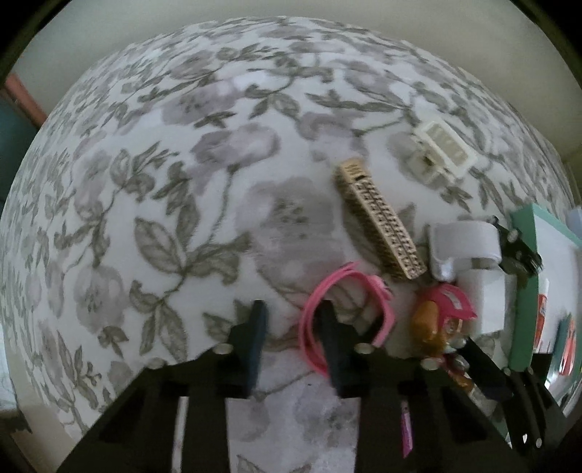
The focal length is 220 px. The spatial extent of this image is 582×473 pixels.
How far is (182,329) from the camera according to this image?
0.121 m

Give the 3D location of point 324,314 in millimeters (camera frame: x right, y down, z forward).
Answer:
(17, 32, 108)

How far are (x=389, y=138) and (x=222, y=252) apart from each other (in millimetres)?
152

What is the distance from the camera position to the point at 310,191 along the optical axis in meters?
0.140

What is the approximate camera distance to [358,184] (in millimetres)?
121

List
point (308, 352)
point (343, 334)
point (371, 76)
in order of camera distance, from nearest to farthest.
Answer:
1. point (343, 334)
2. point (308, 352)
3. point (371, 76)

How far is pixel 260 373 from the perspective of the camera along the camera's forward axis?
0.380 feet

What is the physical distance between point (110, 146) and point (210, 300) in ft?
0.645

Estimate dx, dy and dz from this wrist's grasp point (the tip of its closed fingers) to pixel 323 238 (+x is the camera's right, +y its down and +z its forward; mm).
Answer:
(21, -42, 3)

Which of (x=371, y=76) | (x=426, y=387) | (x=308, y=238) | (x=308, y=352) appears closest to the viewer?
(x=426, y=387)

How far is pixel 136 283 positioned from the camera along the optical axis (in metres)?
0.127

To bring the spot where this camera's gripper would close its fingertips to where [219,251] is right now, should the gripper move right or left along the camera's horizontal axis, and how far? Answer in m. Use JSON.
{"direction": "left", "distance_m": 0.043}

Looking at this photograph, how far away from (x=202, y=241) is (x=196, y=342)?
2.49 inches

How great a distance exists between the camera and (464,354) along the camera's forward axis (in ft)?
0.289

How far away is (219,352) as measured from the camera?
77 mm

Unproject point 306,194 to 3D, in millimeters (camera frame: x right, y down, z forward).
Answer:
(10, -36, 140)

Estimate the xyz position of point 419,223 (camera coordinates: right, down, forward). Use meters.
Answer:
(0.090, -0.018, 0.136)

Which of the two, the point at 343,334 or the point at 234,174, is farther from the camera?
the point at 234,174

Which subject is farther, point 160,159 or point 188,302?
point 160,159

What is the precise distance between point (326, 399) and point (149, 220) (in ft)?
0.551

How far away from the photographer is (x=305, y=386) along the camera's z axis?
11.4 centimetres

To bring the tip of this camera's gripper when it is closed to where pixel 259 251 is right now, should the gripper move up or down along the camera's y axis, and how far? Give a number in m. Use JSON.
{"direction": "up", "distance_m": 0.034}

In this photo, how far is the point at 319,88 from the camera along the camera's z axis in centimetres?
16.4

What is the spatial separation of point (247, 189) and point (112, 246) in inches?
4.57

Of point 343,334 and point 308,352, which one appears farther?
point 308,352

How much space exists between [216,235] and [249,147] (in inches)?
2.75

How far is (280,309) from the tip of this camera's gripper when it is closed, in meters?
0.008
